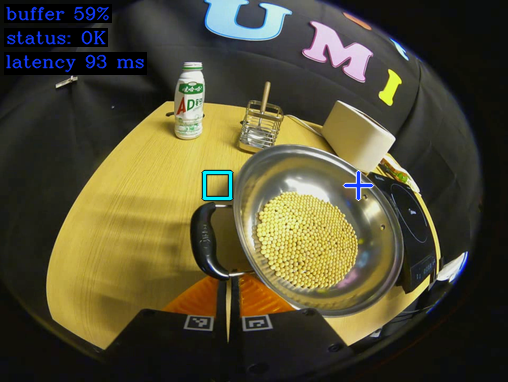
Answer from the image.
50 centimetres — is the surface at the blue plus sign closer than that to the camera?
yes
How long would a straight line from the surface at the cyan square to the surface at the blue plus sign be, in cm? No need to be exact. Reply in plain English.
The 3D distance between the surface at the cyan square and the surface at the blue plus sign comes to 26 centimetres.
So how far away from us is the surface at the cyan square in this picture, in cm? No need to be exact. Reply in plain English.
The distance from the camera to the surface at the cyan square comes out to 27 centimetres.
